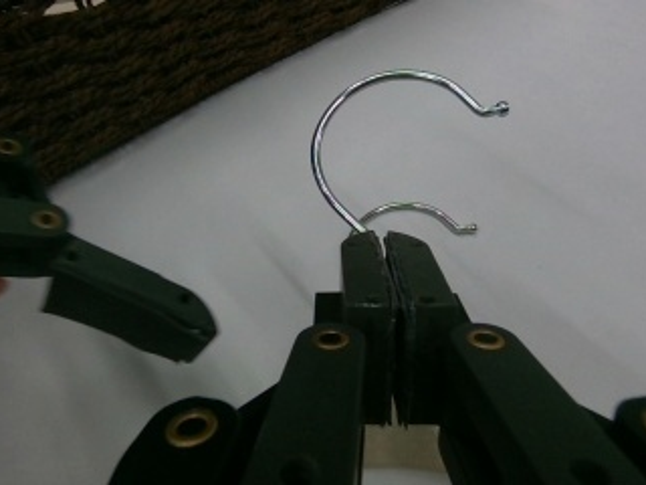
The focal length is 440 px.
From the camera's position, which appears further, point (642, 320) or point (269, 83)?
point (269, 83)

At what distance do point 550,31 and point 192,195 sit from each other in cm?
21.4

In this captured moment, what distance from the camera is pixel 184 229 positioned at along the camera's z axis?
0.192 m

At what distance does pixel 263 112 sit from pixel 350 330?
0.591 feet

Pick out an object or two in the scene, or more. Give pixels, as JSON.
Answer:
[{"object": "wire hook", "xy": [404, 73]}]

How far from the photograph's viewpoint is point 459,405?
0.230 ft

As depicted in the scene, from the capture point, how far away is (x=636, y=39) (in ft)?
0.744

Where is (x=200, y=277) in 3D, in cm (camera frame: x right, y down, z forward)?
(-4.8, 1.4, 17.7)

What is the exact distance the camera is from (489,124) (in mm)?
205

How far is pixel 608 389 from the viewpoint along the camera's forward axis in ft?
0.437

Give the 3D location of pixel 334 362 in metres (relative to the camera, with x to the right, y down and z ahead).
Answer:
(0.002, 0.018, 0.065)

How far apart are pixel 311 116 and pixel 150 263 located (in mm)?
105

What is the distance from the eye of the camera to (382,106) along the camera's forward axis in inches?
8.70

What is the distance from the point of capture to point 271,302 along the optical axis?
0.167 m

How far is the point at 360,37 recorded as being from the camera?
0.257 m

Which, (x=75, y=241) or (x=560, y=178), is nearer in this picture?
(x=75, y=241)

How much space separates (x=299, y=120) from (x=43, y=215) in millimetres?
143

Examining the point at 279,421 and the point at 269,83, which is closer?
the point at 279,421
